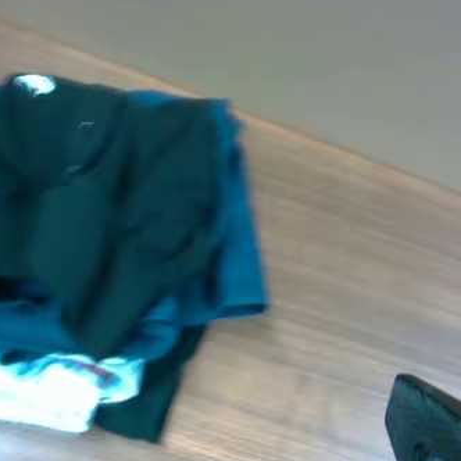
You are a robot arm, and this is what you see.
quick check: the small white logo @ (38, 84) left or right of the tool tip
left
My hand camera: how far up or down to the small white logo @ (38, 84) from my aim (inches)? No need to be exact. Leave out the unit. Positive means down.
-1
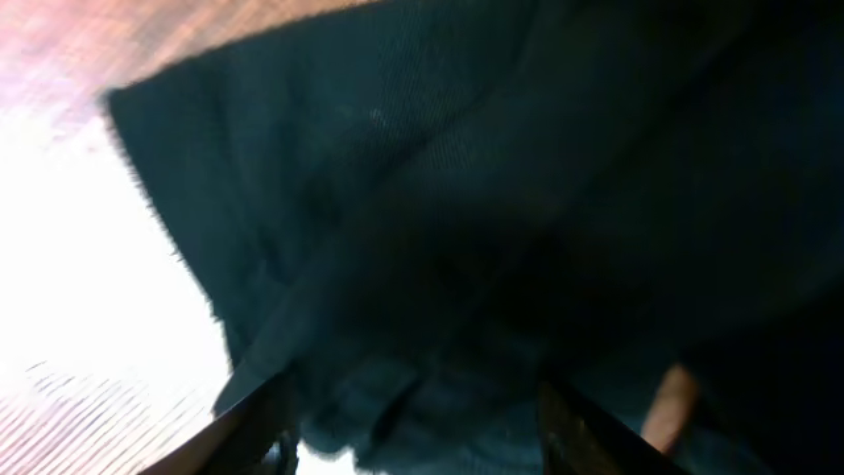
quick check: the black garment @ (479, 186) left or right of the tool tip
right
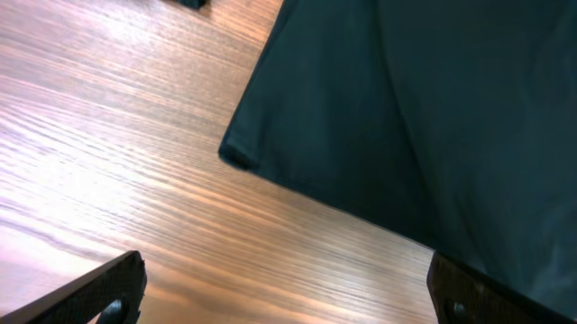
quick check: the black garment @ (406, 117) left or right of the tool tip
right
